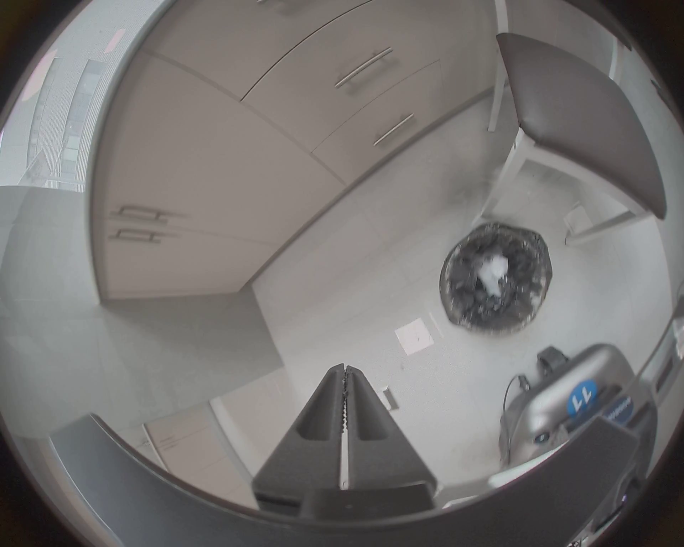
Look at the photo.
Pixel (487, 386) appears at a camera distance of 47.8 cm.
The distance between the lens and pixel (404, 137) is 51.1 cm.
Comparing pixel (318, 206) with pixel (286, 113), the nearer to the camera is pixel (286, 113).
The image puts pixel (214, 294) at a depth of 78.6 cm.
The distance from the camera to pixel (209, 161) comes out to 30.1 cm.
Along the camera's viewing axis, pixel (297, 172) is 46.2 cm out.
